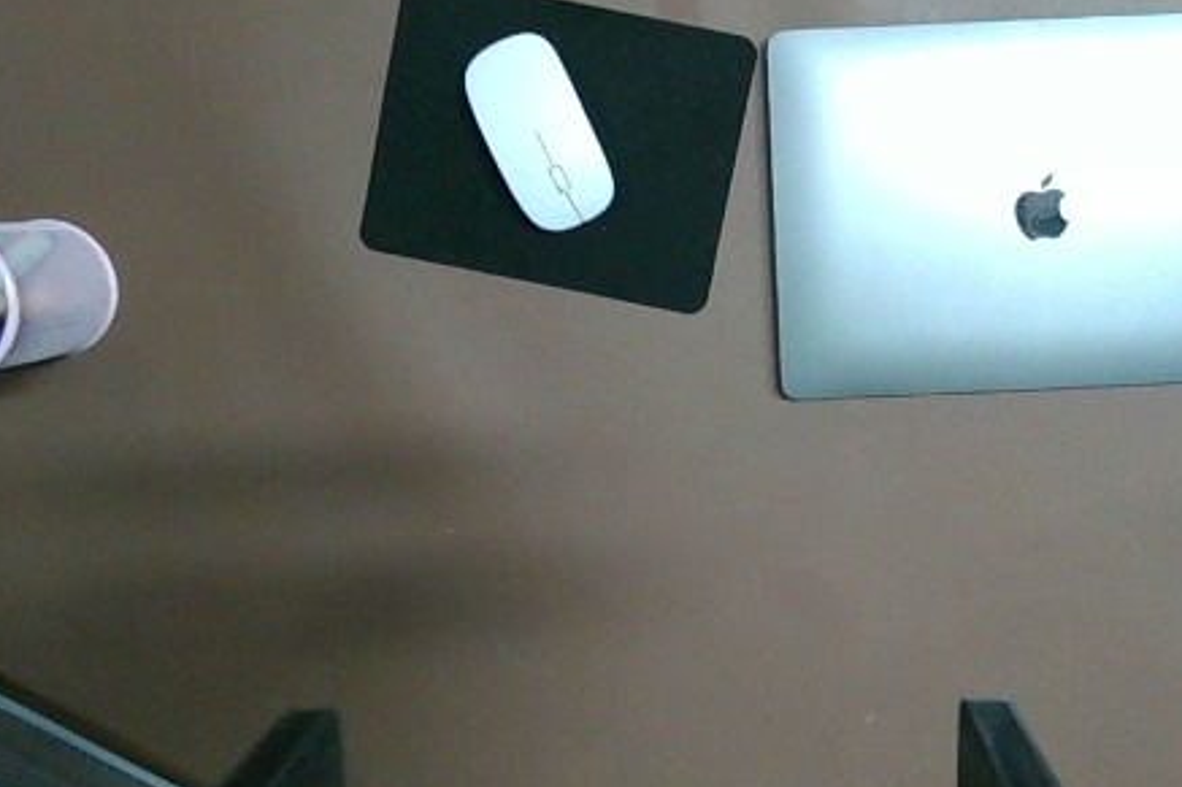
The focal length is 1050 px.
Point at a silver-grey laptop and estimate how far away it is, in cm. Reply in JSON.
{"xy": [1023, 204], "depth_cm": 59.9}
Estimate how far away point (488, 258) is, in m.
0.61
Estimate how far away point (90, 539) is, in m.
0.64
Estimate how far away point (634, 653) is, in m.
0.64
